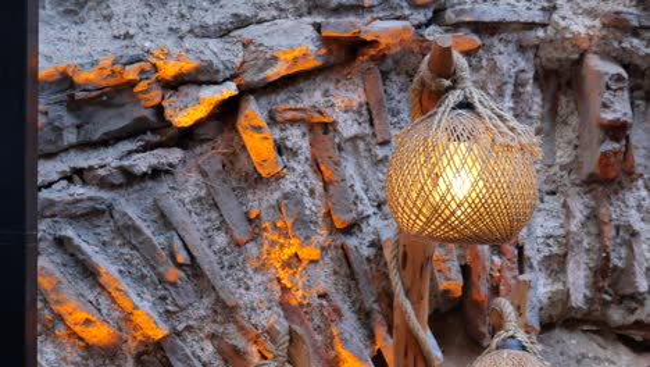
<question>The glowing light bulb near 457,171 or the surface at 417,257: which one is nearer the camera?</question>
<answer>glowing light bulb near 457,171</answer>
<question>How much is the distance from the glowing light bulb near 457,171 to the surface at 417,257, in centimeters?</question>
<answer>39.1</answer>
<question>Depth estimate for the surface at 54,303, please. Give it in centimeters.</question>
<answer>218.8</answer>
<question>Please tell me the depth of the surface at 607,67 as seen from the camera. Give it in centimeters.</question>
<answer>270.4</answer>
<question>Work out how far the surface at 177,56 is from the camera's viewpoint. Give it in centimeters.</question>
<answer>232.9</answer>
